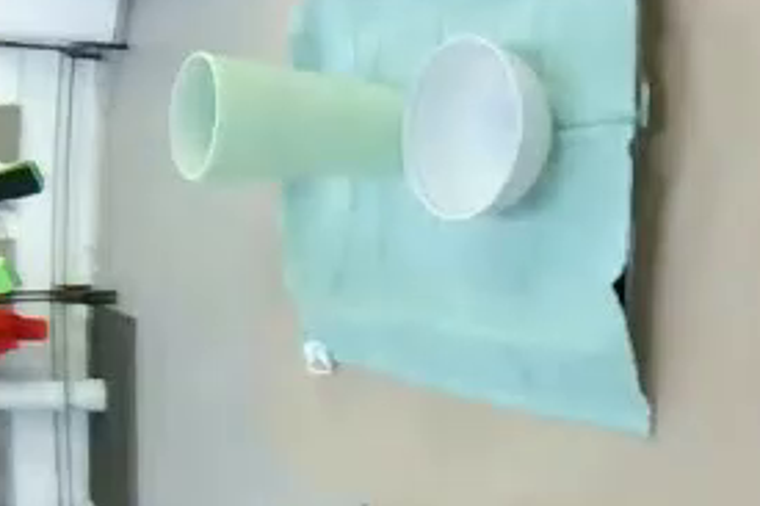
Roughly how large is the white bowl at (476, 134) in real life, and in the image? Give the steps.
Physical size ≈ 11.2 cm
Opposite edges: (478, 37), (478, 214)
Apparent size = 214 - 37 = 177 px
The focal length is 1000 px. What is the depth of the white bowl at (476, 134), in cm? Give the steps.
Distance = focal length · physical size / apparent size = 1000 · 11.2 / 177 = 63.3 cm
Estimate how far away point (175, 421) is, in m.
3.423
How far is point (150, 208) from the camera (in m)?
3.575
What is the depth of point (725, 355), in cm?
52.5
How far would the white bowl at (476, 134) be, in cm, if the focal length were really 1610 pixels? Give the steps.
Distance = focal length · physical size / apparent size = 1610 · 11.2 / 177 = 101.9 cm
